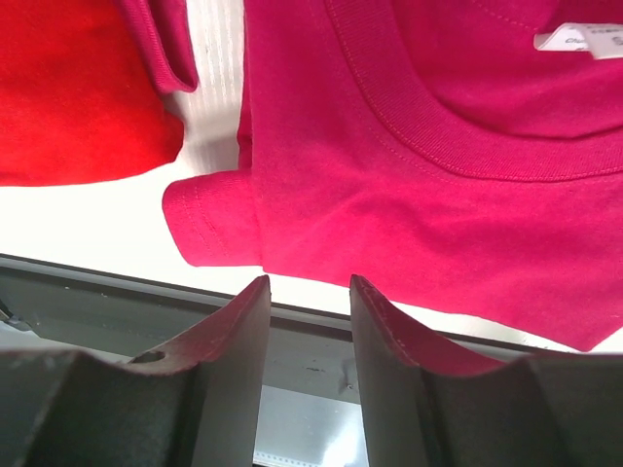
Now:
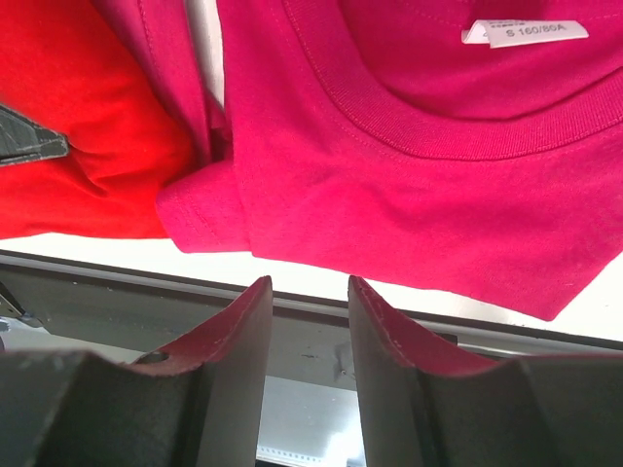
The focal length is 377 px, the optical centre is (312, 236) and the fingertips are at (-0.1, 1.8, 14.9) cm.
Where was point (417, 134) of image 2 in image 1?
[466, 151]
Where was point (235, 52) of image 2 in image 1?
[262, 50]
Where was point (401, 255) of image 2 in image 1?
[429, 278]
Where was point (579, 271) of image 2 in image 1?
out of view
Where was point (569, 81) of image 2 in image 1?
out of view
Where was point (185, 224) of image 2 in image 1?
[191, 230]
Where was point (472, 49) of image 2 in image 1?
[545, 57]
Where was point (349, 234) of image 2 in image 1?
[373, 254]
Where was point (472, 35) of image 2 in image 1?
[552, 41]
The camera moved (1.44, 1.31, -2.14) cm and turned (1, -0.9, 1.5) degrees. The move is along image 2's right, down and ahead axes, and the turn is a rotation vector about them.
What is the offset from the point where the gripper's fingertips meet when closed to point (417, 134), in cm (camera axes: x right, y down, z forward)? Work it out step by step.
In image 1: (466, 151)
Lens distortion: small
Without the rotation = (466, 151) rotated by (-1, 0.9, -1.5) degrees = (470, 153)
Parallax in x = 470 − 417 = 53 px
Pixels from centre = 470 − 312 = 158 px
Depth = (focal length × move right − pixels from centre × move ahead) ÷ parallax = (377 × 1.44 − 158 × (-2.14)) ÷ 53 = (542.88 − (-338.12)) ÷ 53 = 881 ÷ 53 = 16.6 cm
Right of the camera = (x − centre x) × depth ÷ focal length = (417 − 312) × 16.6 ÷ 377 = 4.6 cm
Down from the camera = (y − centre y) × depth ÷ focal length = (134 − 236) × 16.6 ÷ 377 = -4.5 cm
Offset = (right, down, depth) − fingertips = (4.6, -4.5, 16.6) − (-0.1, 1.8, 14.9) = (4.7, -6.3, 1.7) cm
Between the fingers? no
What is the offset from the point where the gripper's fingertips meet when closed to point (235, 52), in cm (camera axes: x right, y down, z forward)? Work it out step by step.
In image 1: (262, 50)
Lens distortion: small
Without the rotation = (262, 50) rotated by (-1, 0.9, -1.5) degrees = (264, 60)
Parallax in x = 264 − 235 = 29 px
Pixels from centre = 264 − 312 = -48 px
Depth = (focal length × move right − pixels from centre × move ahead) ÷ parallax = (377 × 1.44 − (-48) × (-2.14)) ÷ 29 = (542.88 − 102.72) ÷ 29 = 440.16 ÷ 29 = 15.2 cm
Right of the camera = (x − centre x) × depth ÷ focal length = (235 − 312) × 15.2 ÷ 377 = -3.1 cm
Down from the camera = (y − centre y) × depth ÷ focal length = (52 − 236) × 15.2 ÷ 377 = -7.4 cm
Offset = (right, down, depth) − fingertips = (-3.1, -7.4, 15.2) − (-0.1, 1.8, 14.9) = (-3.0, -9.2, 0.3) cm
Between the fingers? no
